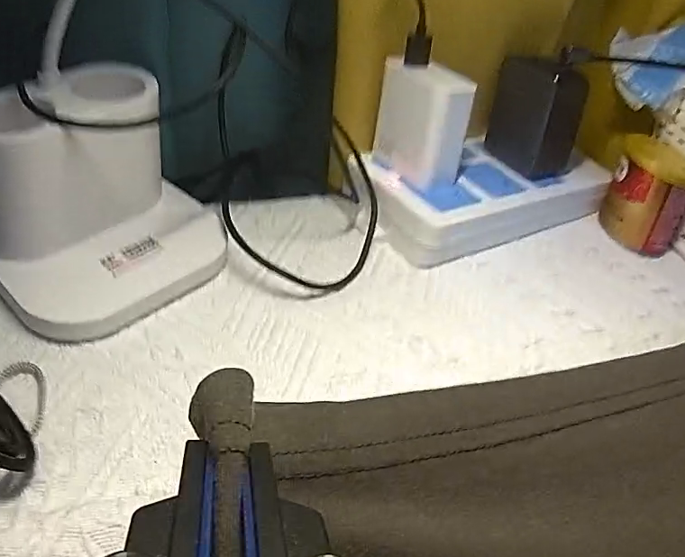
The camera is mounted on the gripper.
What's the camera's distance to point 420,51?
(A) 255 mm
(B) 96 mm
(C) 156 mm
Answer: A
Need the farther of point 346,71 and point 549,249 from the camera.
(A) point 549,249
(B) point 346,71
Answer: A
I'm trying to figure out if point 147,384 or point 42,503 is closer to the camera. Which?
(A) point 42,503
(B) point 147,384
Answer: A
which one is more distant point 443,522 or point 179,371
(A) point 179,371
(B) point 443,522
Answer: A
